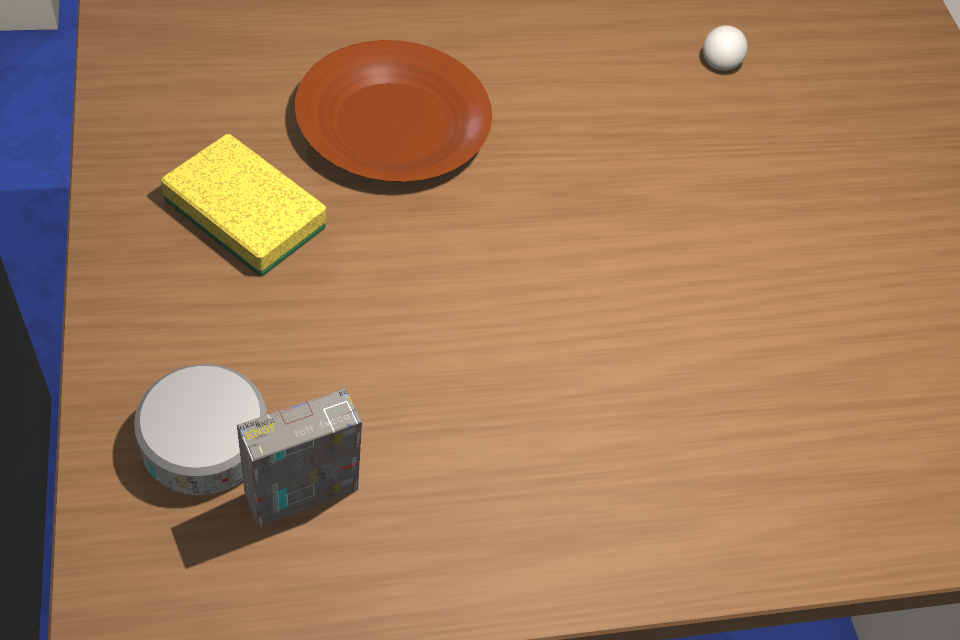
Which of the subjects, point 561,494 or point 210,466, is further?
point 561,494

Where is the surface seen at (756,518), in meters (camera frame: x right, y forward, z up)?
(0.191, 0.805, -0.137)

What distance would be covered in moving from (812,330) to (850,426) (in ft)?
0.283

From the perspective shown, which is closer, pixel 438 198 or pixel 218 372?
pixel 218 372

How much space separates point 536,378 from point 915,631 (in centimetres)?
77.7

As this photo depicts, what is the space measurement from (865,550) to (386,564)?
0.329 m

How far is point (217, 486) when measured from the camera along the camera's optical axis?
759 mm

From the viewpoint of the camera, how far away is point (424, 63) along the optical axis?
1.007 meters

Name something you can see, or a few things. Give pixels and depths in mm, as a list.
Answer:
- sponge [244, 204]: 881 mm
- can [196, 427]: 757 mm

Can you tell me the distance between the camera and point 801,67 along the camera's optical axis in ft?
3.551

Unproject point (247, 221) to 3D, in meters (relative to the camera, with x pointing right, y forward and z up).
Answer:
(-0.174, 0.872, 0.074)

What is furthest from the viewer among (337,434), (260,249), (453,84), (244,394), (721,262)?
(453,84)

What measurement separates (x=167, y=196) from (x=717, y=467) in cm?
46.1

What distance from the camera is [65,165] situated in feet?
5.963

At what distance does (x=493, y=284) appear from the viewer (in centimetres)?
89.6

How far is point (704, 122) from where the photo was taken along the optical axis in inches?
40.37

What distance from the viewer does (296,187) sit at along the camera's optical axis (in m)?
0.896

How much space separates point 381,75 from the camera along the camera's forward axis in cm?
100.3
